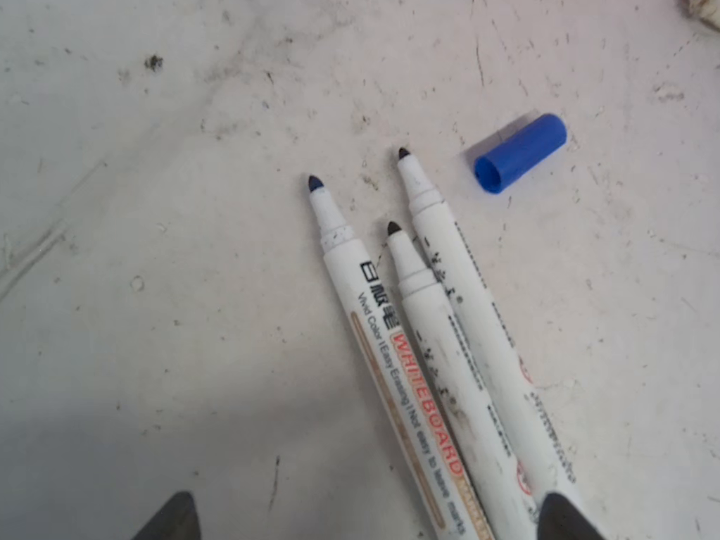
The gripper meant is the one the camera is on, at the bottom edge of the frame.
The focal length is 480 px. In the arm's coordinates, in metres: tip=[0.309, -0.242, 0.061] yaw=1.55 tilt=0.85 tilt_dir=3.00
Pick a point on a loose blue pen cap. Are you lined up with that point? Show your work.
Loose blue pen cap: at (521, 153)
Going straight down, the gripper lands at: (349, 503)
Error right in the picture ~ 0.057 m
Error up in the picture ~ 0.102 m
Picture right, in the arm's axes = (cos(yaw), sin(yaw)) = (cos(1.55), sin(1.55)) = (0.021, 1.000)
Picture up, in the arm's axes = (-sin(yaw), cos(yaw)) = (-1.000, 0.021)
Move = error right * picture right + error up * picture up = 0.057 * (0.021, 1.000) + 0.102 * (-1.000, 0.021) = (-0.101, 0.059) m
New position = tip + move = (0.309, -0.242) + (-0.101, 0.059) = (0.208, -0.183) m
Length of the move = sqrt((-0.101)**2 + 0.059**2) = 0.117 m
Lined up (within 0.02 m)? 0.117 >= 0.02, so no
